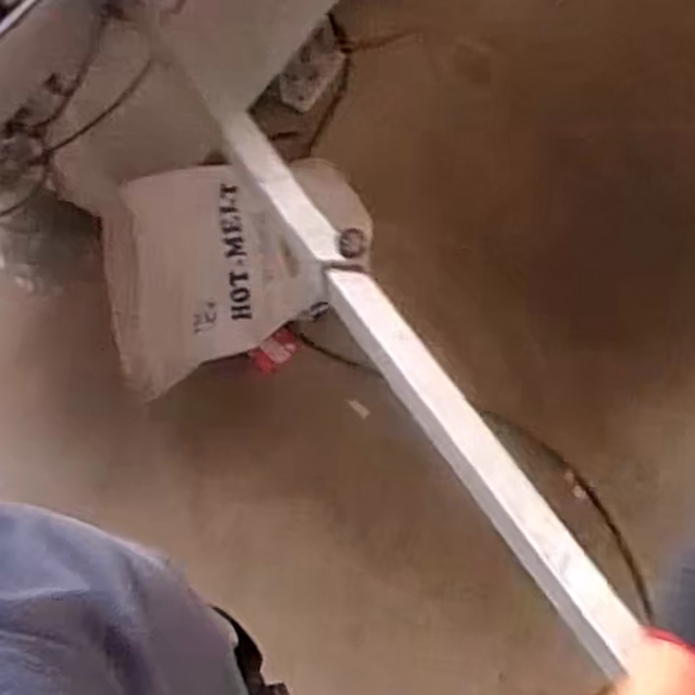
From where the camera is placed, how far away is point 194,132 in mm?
1444

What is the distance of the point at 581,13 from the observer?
6.909 ft

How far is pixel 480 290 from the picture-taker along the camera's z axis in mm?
1796

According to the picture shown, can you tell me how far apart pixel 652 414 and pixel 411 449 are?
0.464 metres

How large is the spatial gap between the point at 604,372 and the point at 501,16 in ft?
3.389

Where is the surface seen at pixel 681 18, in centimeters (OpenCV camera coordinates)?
(79.7, -78.2, 197.3)

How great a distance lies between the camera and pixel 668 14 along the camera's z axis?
200.2 centimetres

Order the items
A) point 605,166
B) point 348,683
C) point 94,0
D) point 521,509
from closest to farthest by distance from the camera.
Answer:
point 521,509 < point 94,0 < point 348,683 < point 605,166

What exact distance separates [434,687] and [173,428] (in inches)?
26.80

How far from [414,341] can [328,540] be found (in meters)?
0.775

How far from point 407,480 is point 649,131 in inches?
38.22

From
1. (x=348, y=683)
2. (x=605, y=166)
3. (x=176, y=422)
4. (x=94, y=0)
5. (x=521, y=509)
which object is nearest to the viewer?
(x=521, y=509)

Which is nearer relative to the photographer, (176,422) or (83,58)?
(83,58)

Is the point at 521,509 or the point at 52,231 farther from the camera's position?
the point at 52,231

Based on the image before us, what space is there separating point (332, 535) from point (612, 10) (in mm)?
1462

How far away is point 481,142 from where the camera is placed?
1983 millimetres

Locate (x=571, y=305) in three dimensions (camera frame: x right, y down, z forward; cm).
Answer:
(46.8, -8.6, 173.7)

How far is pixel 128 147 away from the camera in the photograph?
1.425m

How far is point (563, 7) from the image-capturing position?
6.962 feet

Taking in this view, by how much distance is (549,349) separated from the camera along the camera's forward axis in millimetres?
1702

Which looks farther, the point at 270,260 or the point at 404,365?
the point at 270,260

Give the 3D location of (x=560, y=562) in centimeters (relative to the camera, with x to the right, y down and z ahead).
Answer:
(21.0, 21.1, 82.5)

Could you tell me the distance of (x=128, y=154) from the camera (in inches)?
56.27
